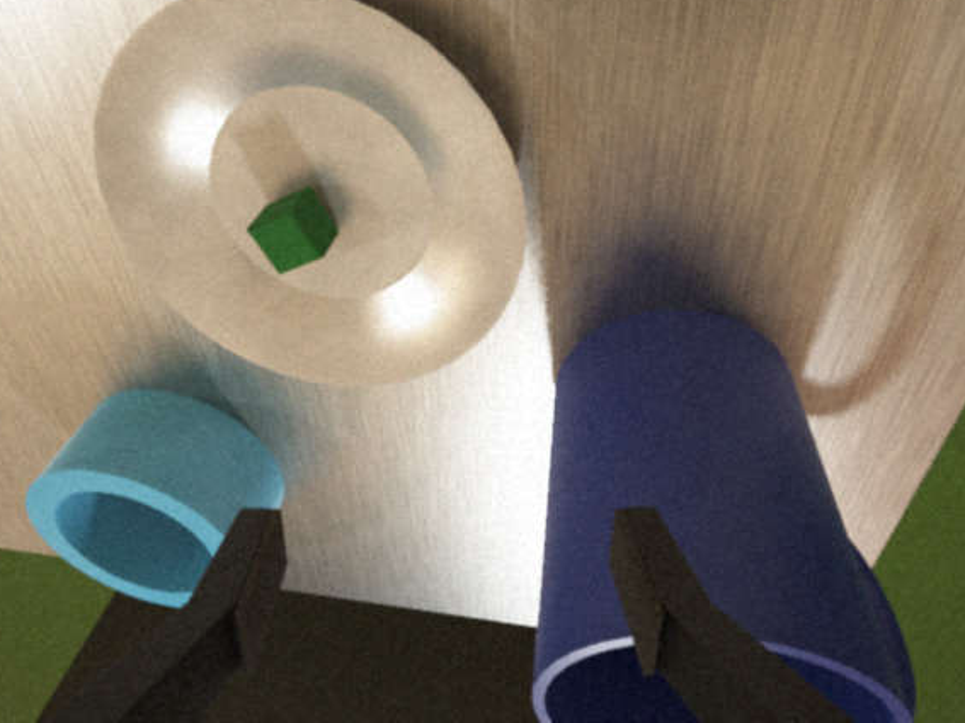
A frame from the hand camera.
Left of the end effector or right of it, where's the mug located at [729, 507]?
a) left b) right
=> b)
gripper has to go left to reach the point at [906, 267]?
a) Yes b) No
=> b)
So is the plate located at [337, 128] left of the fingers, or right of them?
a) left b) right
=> a)
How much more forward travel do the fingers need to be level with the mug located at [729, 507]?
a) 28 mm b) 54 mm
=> a)
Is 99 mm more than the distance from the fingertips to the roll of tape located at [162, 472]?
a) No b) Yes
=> a)
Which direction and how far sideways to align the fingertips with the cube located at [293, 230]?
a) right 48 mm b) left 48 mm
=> b)
